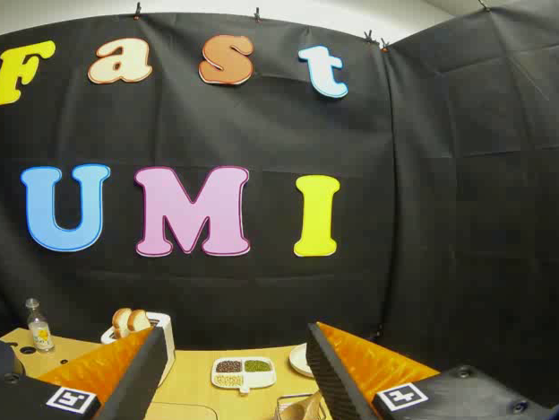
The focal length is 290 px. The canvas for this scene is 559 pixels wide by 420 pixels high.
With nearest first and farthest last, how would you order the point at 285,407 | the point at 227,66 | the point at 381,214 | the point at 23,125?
the point at 285,407, the point at 23,125, the point at 227,66, the point at 381,214

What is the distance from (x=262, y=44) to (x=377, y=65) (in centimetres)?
66.0

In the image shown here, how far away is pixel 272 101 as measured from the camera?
101.7 centimetres

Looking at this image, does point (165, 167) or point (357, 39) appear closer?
point (165, 167)

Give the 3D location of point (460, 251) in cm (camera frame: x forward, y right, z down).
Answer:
(90.5, 68.3, 17.7)

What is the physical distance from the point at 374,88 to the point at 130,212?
1251 mm

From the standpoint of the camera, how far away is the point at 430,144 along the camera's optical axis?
1.094 meters

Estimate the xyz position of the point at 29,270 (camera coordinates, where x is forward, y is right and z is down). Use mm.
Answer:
(665, -815, 245)

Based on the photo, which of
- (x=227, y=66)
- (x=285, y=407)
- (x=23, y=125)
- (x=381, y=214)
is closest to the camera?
(x=285, y=407)

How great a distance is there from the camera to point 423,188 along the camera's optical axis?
1089 millimetres

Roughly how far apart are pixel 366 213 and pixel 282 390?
0.791 metres

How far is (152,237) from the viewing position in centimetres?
80.8

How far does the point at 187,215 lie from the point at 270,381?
591 mm

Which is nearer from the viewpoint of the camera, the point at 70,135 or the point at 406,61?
the point at 70,135

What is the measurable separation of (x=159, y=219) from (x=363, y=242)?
74.8 centimetres

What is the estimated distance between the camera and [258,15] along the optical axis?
1110 millimetres

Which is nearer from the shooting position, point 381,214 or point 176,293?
point 176,293

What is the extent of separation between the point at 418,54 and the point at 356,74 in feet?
1.353

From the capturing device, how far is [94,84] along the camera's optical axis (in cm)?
77.1

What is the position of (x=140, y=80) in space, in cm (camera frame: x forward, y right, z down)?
(84.7, -48.4, -53.1)

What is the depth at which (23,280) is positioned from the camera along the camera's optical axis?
26.42 inches

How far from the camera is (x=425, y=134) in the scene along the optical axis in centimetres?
111.5

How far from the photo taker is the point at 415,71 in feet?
3.902
